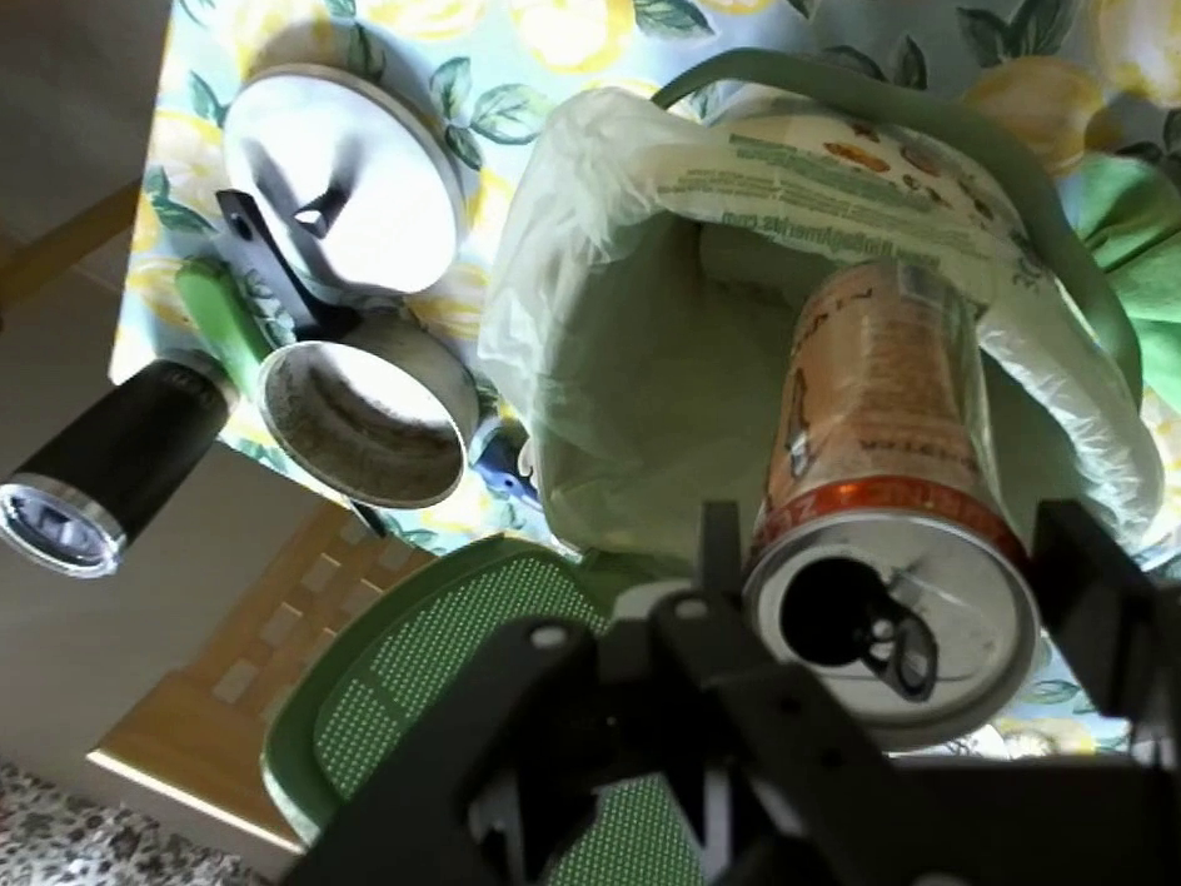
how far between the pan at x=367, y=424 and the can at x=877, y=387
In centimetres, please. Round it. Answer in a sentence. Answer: Measured point to point, the pan at x=367, y=424 and the can at x=877, y=387 are 67cm apart.
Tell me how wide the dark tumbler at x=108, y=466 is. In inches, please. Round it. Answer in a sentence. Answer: A gripper closing on the dark tumbler at x=108, y=466 needs an opening of about 4in.
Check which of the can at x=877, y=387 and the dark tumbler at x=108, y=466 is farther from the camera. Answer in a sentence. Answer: Depth comparison of the can at x=877, y=387 and the dark tumbler at x=108, y=466: the farther is the dark tumbler.
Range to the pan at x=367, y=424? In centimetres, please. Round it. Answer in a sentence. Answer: The estimated depth of the pan at x=367, y=424 from the camera is 77cm.
